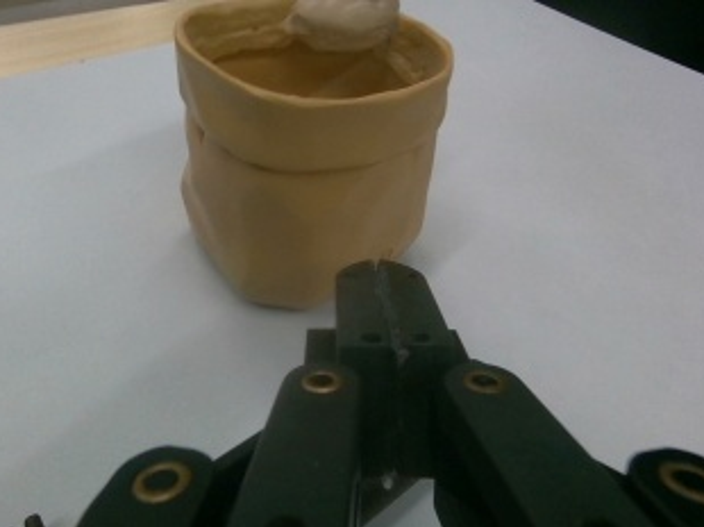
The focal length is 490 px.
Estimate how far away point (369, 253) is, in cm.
15.9
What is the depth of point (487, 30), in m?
0.381
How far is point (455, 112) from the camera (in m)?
0.284
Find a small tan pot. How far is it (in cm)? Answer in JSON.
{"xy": [312, 121], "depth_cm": 11.4}
